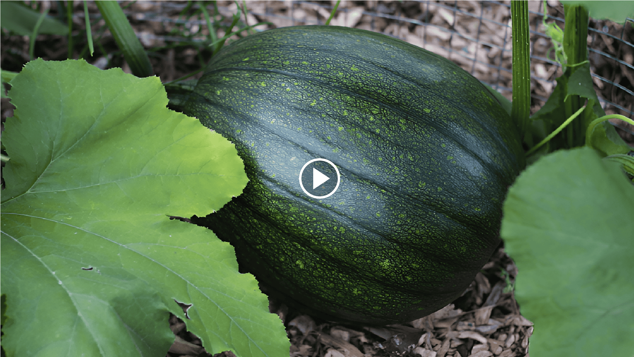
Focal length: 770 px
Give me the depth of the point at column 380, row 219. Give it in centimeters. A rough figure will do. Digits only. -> 69
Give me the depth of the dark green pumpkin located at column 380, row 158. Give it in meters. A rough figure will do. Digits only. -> 0.69
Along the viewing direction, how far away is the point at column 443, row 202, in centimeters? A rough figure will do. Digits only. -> 70
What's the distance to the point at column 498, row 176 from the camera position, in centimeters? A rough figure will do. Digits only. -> 72
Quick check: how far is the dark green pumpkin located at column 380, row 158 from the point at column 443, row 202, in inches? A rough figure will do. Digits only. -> 3
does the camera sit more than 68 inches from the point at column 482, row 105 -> No
